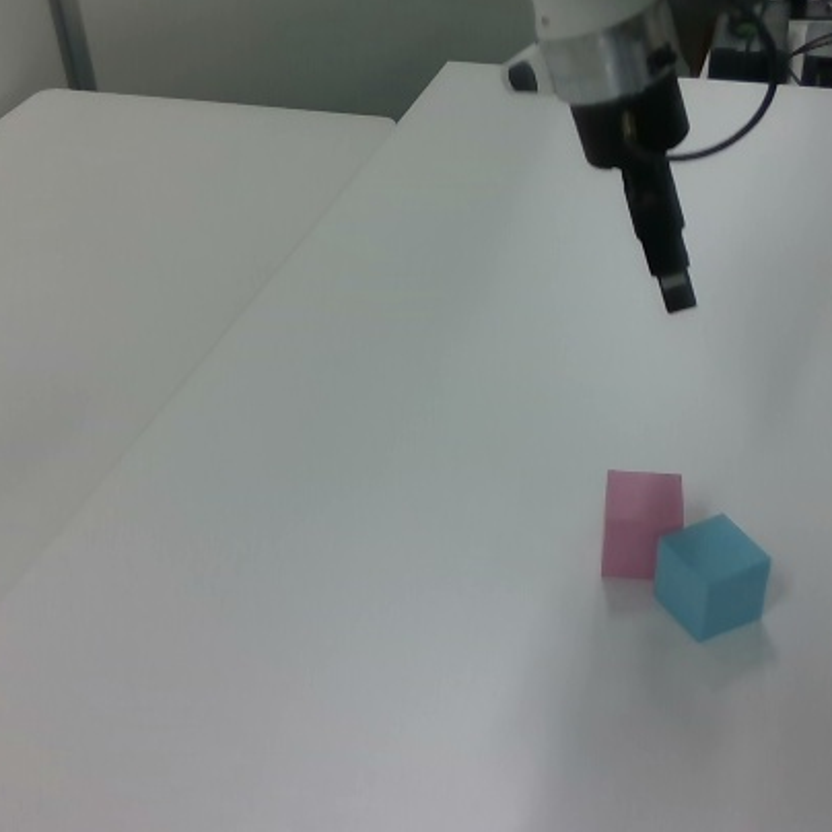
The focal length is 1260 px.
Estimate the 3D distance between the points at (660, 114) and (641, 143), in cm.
2.2
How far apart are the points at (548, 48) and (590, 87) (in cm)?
3.9
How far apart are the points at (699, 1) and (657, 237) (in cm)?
17.8
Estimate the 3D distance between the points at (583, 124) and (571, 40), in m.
0.068
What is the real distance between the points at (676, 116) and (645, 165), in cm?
3.9
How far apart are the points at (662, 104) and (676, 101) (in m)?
0.017
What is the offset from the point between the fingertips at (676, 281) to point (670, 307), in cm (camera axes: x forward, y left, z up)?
-4.2, 1.5, -2.4
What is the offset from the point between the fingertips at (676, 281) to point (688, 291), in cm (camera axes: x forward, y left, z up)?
-5.1, 0.4, -1.2
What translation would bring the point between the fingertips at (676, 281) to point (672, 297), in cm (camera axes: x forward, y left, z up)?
-5.4, 1.6, -1.7
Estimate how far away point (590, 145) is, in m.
0.882
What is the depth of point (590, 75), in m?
0.836
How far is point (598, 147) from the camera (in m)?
0.877
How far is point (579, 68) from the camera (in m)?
0.837
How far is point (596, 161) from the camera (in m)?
0.887
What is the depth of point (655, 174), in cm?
87.4
